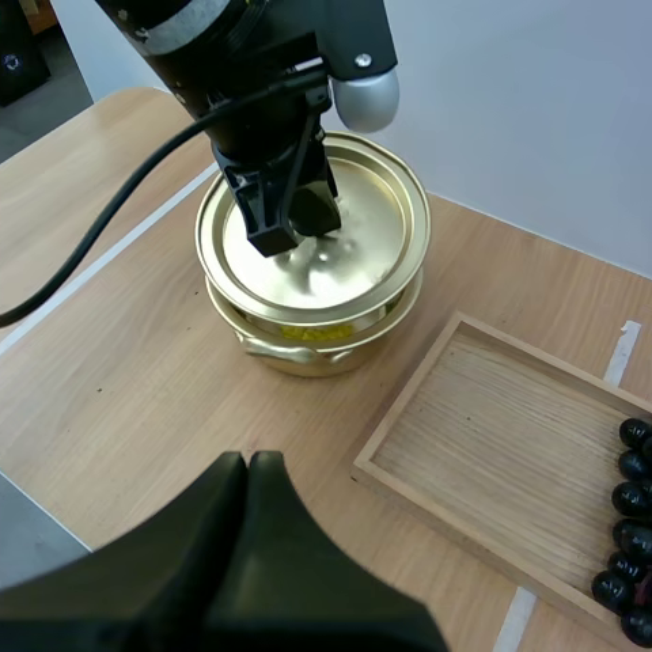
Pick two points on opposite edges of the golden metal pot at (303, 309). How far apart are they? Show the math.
Actual span ≈ 16.7 cm
Edge pixels: (213, 299), (429, 216)
Span in the image = √((429 - 213)² + (299 - 216)²) = 231 px
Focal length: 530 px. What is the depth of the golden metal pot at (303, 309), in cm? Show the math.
Distance from the camera = focal length × actual span / span in the image = 530 × 16.7 / 231 = 38.3 cm
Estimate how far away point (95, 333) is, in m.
0.46
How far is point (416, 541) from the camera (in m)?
0.35
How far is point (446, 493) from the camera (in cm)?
35.8
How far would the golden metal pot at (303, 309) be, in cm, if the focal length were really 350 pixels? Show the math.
Distance from the camera = focal length × actual span / span in the image = 350 × 16.7 / 231 = 25.3 cm
